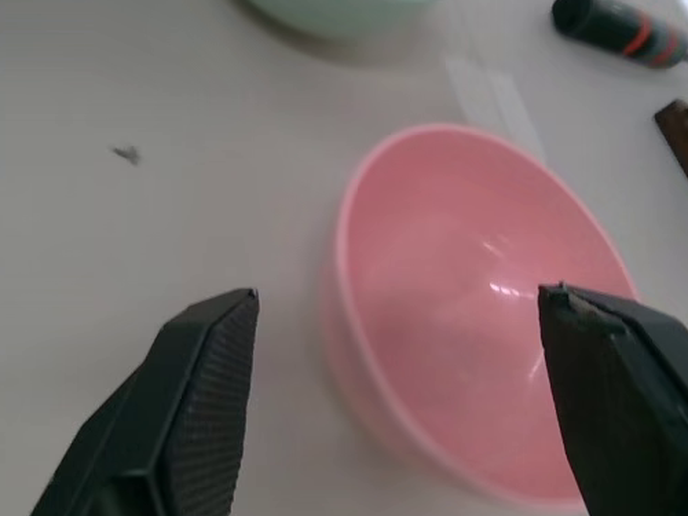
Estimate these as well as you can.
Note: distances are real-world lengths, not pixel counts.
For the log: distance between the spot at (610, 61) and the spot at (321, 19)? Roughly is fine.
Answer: 0.33 m
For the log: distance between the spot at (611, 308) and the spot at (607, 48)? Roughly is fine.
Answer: 0.43 m
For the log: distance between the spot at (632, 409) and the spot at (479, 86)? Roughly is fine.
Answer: 0.30 m
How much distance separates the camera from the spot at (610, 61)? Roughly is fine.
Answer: 0.45 m
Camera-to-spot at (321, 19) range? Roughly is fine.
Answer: 0.23 m
